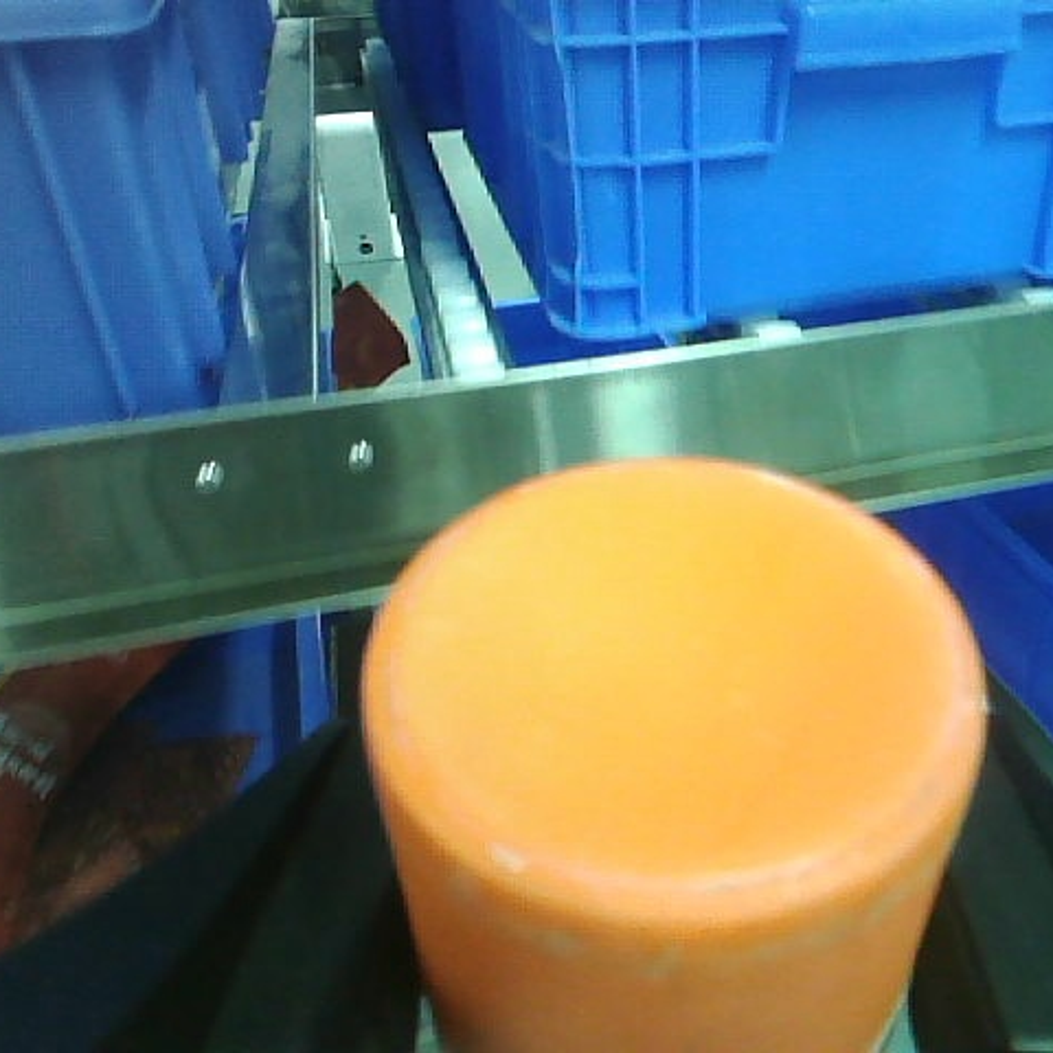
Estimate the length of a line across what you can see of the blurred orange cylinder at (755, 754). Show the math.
Actual size ≈ 4.3 cm
Edges: (369, 754), (983, 754)
Size in pixels = 983 - 369 = 614 px
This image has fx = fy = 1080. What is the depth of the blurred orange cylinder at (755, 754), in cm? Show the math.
Distance = focal length * actual size / size in pixels = 1080 * 4.3 / 614 = 7.6 cm
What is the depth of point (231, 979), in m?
0.077
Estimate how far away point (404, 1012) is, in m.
0.091
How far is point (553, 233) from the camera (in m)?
0.507
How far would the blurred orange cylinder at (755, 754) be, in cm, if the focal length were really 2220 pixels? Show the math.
Distance = focal length * actual size / size in pixels = 2220 * 4.3 / 614 = 15.5 cm
